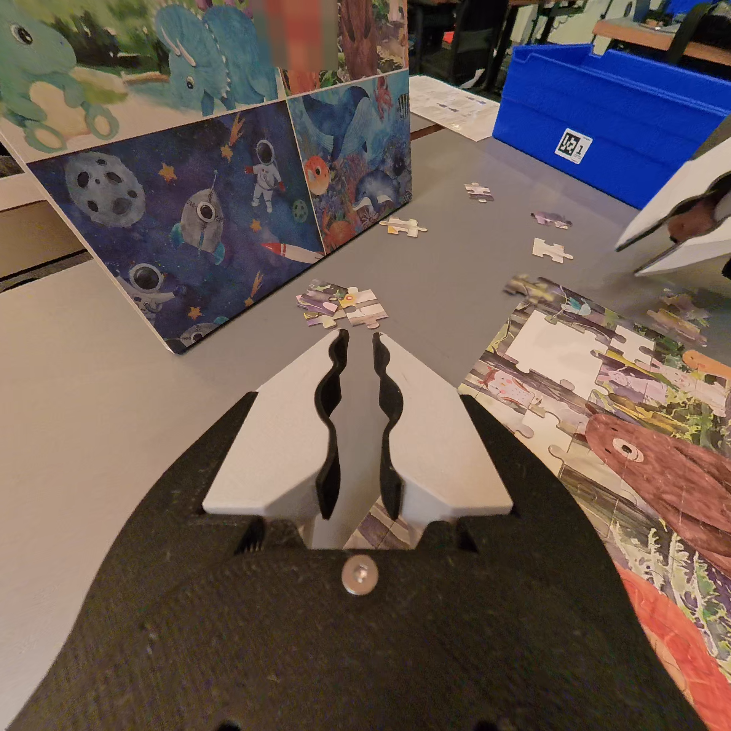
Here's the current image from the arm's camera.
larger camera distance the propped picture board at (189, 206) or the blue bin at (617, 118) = blue bin
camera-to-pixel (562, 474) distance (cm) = 18.3
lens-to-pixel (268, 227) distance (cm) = 22.5
